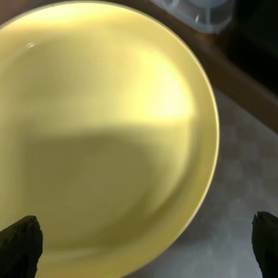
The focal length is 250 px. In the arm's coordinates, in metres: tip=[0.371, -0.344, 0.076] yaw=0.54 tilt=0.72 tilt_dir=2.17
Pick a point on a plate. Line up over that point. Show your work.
Plate: pixel (72, 131)
Going straight down, the gripper lands at: (145, 219)
Error right in the image ≈ -0.053 m
Error up in the image ≈ 0.060 m
Image right, in the arm's axes = (cos(yaw), sin(yaw)) = (cos(0.54), sin(0.54)) = (0.858, 0.514)
Image up, in the arm's axes = (-sin(yaw), cos(yaw)) = (-0.514, 0.858)
Move = error right × image right + error up × image up = -0.053 × (0.858, 0.514) + 0.060 × (-0.514, 0.858) = (-0.076, 0.024) m
New position = tip + move = (0.371, -0.344) + (-0.076, 0.024) = (0.295, -0.320) m
Length of the move = √((-0.076)² + 0.024²) = 0.080 m
Lined up before the move (within 0.02 m)? 0.080 ≥ 0.02, so no
